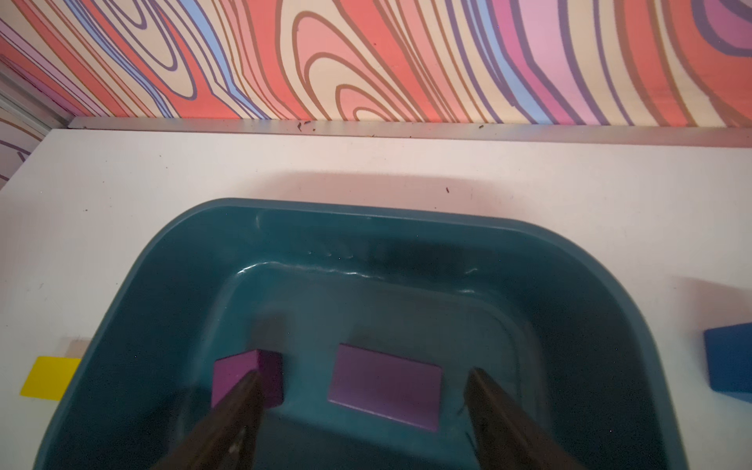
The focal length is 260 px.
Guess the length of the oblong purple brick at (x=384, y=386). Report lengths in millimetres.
61 mm

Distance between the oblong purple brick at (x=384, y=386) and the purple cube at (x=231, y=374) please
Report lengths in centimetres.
8.8 cm

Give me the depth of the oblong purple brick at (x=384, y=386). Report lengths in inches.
5.7 in

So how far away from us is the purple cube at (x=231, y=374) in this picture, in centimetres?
15.2 cm

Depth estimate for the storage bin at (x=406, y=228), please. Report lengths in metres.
0.139 m

